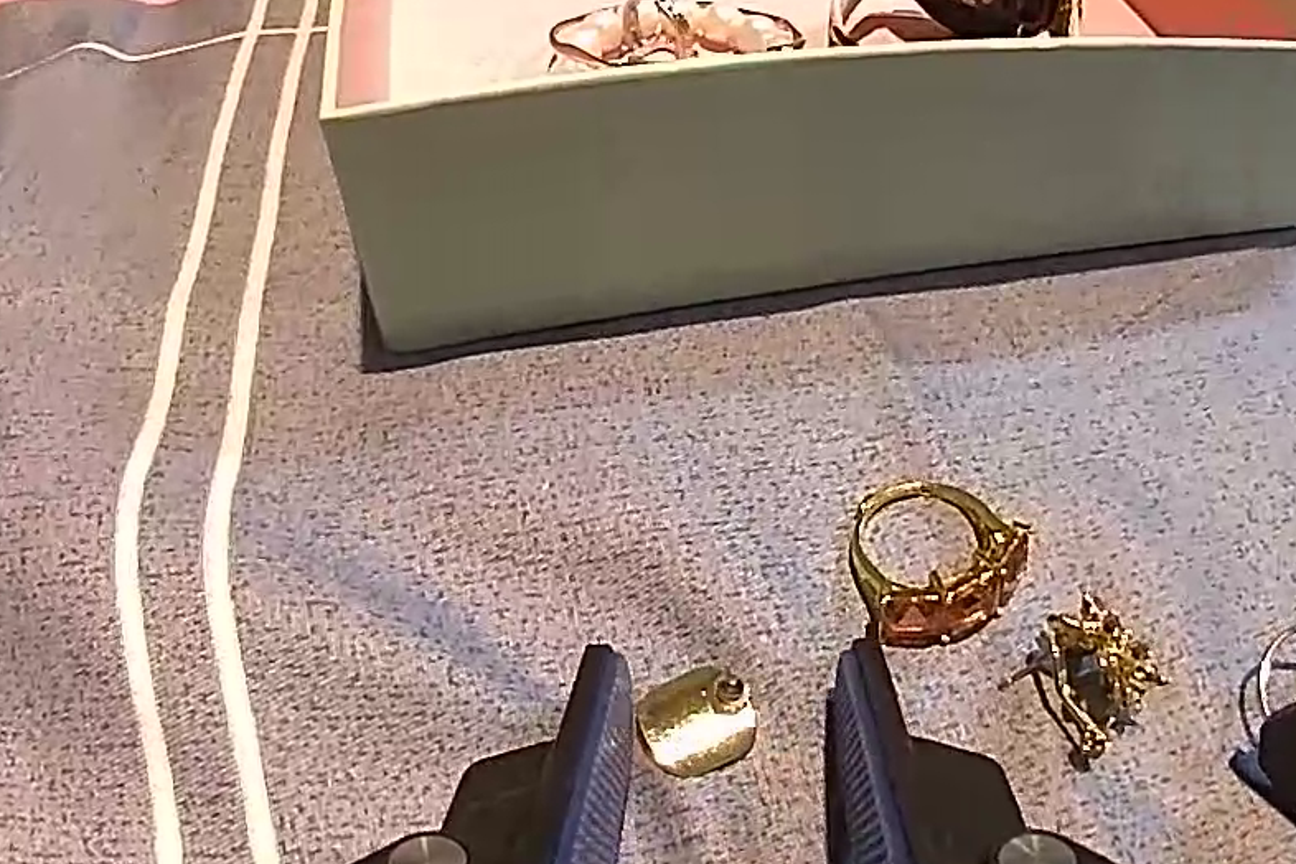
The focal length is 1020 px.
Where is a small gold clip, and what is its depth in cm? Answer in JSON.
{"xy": [694, 721], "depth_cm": 12.1}
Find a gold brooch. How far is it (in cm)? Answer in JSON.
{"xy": [1095, 673], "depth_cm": 12.3}
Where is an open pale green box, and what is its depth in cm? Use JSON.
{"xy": [840, 159], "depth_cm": 15.1}
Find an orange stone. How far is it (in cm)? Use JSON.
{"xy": [929, 563], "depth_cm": 13.8}
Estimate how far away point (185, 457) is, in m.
0.138
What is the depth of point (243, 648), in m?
0.120
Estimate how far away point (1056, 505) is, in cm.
14.6
